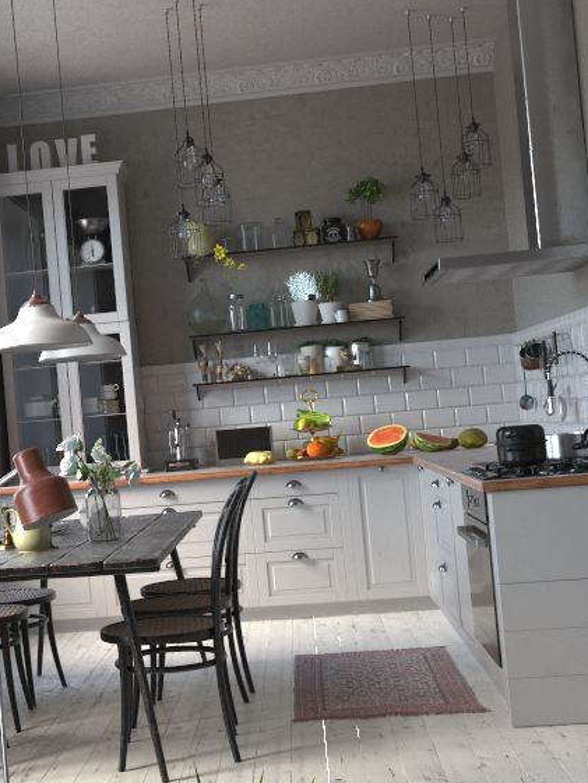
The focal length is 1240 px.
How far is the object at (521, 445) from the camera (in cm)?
451.7
